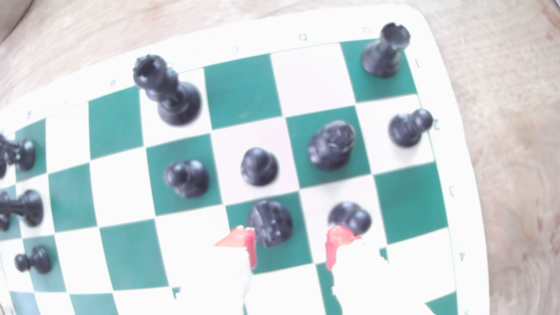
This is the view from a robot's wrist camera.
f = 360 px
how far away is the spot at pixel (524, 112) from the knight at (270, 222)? 17.9 cm
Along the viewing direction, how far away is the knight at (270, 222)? 14.0 cm
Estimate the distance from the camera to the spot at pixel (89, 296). 16.3 cm
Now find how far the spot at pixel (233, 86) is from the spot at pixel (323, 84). 4.7 cm
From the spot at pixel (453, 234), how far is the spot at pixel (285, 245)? 9.2 cm
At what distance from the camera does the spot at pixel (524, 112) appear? 19.0 cm
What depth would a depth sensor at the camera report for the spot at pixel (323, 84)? 18.6 cm
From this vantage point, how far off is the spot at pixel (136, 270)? 16.7 cm
